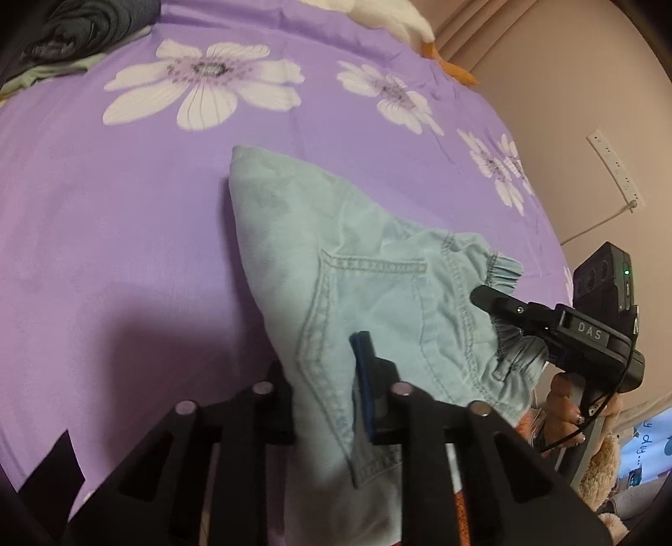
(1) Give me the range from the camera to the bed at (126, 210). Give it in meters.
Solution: The depth is 0.108 meters.
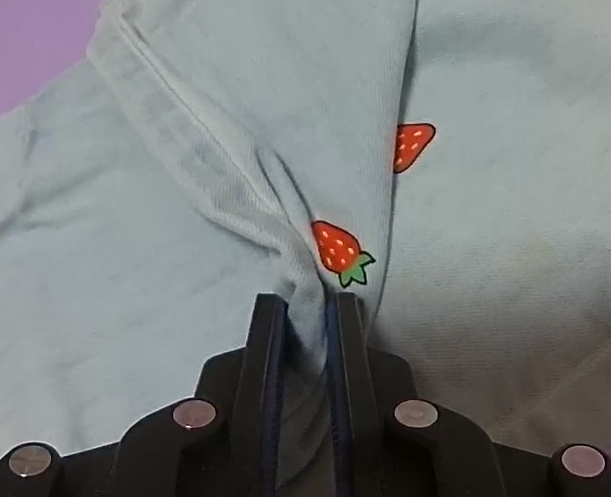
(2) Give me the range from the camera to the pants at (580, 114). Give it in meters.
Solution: The depth is 0.119 meters.
